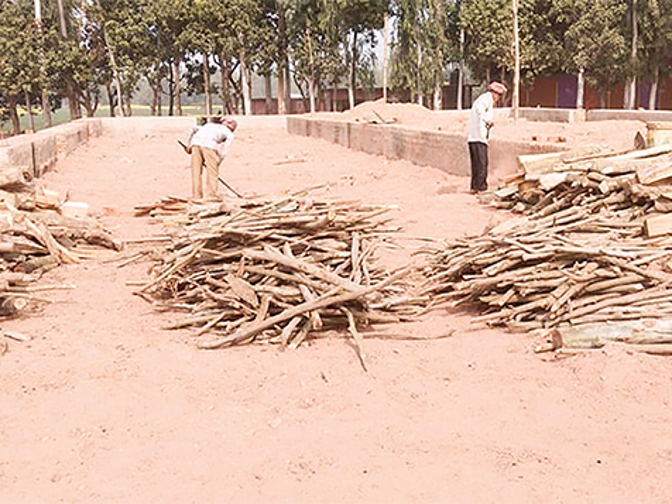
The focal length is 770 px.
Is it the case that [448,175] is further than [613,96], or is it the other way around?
[613,96]

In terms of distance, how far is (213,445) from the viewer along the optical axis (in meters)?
3.62

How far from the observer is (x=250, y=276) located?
212 inches

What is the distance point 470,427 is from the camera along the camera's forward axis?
12.4 feet

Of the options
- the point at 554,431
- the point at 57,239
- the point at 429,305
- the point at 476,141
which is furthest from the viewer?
the point at 476,141

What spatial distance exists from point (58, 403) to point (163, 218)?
5068 mm

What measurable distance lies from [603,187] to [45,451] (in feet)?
18.9

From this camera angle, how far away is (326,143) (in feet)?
73.7

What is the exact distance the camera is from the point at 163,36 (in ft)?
125

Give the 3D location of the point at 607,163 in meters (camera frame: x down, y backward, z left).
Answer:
(-0.93, -8.02, -2.84)

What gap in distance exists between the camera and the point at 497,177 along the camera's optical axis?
11797 millimetres

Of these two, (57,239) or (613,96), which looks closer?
(57,239)

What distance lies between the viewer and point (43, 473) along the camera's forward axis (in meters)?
3.35

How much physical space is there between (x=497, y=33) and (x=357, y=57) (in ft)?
23.7

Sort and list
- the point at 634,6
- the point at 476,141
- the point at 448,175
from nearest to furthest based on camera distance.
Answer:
the point at 476,141, the point at 448,175, the point at 634,6

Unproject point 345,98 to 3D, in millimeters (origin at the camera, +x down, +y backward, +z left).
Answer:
(-9643, -48188, -575)

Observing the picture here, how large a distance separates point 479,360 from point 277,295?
1.40 metres

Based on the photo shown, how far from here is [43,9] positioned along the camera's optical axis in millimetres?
40437

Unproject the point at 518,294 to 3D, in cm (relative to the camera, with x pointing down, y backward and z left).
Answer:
(29, -519, -123)

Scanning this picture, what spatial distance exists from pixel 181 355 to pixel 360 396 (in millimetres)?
1299

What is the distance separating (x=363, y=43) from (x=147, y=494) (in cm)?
3819

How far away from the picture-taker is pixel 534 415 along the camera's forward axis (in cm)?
388

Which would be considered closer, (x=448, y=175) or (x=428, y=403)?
(x=428, y=403)
